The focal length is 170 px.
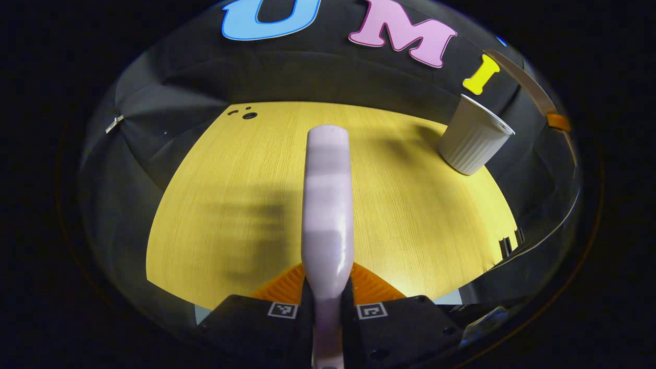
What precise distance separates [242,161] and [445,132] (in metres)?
0.636

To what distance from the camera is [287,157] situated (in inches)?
15.80

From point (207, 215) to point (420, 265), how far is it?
43.4 cm

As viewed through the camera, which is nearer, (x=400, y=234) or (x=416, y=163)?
(x=400, y=234)

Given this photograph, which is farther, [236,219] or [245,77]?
[245,77]

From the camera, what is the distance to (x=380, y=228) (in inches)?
11.71

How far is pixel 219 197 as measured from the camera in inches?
11.87

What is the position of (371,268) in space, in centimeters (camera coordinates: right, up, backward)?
(7.4, -16.1, -24.5)

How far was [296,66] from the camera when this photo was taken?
452 mm

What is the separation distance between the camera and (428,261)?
25.3 centimetres

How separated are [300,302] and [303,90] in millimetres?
722

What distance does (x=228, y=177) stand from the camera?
1.114 feet

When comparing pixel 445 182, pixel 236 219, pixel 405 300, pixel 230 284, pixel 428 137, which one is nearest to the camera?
pixel 405 300

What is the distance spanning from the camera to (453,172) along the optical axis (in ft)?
1.433

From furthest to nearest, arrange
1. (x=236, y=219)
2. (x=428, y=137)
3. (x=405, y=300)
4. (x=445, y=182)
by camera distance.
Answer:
(x=428, y=137) → (x=445, y=182) → (x=236, y=219) → (x=405, y=300)

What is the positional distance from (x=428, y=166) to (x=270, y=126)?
0.513 metres

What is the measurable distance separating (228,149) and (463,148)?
27.08 inches

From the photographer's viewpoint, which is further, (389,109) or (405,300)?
(389,109)

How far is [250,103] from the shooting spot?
61.6cm

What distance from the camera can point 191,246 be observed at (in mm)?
218

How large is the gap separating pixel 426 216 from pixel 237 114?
0.746 metres

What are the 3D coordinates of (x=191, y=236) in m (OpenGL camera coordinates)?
(-0.266, -0.115, -0.232)

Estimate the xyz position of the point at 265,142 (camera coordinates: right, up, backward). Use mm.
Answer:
(-176, 137, -437)
